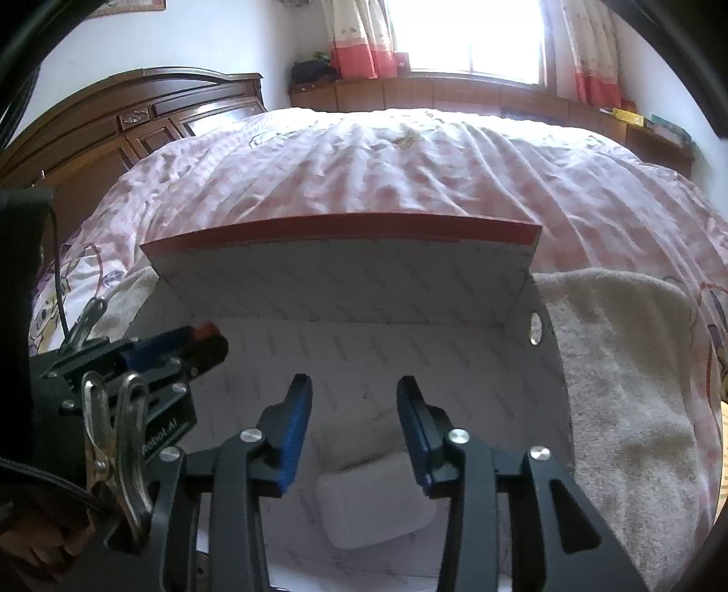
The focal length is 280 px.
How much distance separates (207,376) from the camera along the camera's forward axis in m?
0.191

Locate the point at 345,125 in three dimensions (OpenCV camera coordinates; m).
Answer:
(-0.013, -0.363, 0.459)

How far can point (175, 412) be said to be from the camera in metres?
0.086

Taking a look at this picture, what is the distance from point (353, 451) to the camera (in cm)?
14.3

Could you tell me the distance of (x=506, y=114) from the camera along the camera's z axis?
4.811ft

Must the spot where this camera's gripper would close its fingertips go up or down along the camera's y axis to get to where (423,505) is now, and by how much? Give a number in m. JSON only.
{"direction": "down", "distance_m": 0.053}

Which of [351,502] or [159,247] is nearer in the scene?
[351,502]

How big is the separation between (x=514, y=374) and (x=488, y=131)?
43.3 cm

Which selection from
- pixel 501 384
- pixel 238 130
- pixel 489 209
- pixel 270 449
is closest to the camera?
pixel 270 449

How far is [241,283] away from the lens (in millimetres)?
193

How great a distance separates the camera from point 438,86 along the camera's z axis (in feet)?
4.874

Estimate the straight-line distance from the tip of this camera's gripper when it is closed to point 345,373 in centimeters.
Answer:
4.8

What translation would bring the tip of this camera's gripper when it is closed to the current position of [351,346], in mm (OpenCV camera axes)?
(-1, -12, 60)

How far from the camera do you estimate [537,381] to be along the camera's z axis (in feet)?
0.387

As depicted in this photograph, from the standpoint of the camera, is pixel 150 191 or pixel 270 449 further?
pixel 150 191

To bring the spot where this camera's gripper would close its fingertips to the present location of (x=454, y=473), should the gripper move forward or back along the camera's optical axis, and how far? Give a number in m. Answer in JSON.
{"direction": "back", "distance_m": 0.065}

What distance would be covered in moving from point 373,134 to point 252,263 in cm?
36.0

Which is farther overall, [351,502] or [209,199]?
[209,199]

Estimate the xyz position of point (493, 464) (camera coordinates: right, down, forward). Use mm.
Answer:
(39, 42, 62)

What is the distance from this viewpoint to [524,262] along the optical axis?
0.413 feet

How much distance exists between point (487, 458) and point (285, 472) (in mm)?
57

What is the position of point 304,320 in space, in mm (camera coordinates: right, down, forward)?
(-37, 7, 213)

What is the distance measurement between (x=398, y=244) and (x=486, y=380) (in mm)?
99

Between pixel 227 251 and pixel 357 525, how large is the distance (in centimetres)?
17.5

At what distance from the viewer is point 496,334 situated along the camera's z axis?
0.173 metres

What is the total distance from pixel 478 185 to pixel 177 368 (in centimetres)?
32.9

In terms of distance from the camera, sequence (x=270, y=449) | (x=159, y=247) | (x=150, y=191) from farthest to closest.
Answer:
1. (x=150, y=191)
2. (x=159, y=247)
3. (x=270, y=449)
